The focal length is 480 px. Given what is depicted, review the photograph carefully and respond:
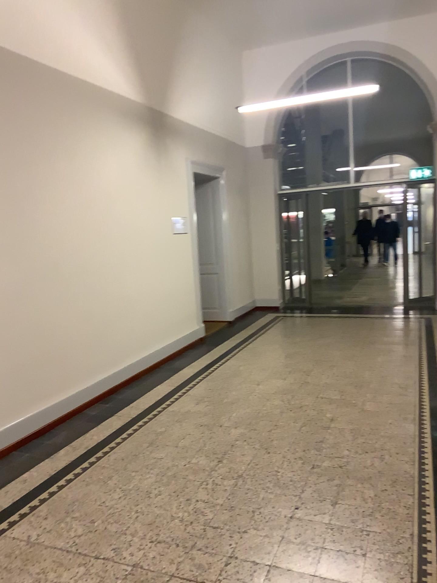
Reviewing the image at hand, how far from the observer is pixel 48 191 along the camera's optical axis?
399 cm

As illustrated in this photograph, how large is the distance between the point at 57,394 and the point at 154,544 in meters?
1.99

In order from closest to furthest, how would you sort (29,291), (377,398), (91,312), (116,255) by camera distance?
(29,291), (377,398), (91,312), (116,255)

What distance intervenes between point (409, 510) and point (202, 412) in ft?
6.24

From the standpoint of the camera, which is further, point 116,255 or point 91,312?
point 116,255

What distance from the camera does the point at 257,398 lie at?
14.2ft

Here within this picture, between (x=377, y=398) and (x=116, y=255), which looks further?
(x=116, y=255)

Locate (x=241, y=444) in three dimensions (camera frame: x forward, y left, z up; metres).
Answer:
(3.44, -0.17, -1.13)

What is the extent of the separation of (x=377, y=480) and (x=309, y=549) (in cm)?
76

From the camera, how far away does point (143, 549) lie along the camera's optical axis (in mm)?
2365

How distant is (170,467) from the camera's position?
3166mm

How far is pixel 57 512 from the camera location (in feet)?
8.89

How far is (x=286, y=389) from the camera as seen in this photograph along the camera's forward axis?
450 cm

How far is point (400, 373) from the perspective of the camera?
15.3ft

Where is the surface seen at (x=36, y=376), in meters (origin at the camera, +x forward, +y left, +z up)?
(3.85, 1.45, -0.72)

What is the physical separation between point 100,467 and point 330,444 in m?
1.57

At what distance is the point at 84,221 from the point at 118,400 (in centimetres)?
169

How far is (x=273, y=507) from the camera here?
2.64 metres

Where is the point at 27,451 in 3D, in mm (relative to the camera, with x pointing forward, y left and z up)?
(3486, 1373, -1196)

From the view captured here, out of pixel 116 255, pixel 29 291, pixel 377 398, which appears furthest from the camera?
pixel 116 255

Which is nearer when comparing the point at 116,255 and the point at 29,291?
the point at 29,291

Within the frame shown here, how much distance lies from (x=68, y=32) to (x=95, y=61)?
0.41 m

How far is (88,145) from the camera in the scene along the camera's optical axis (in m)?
4.52
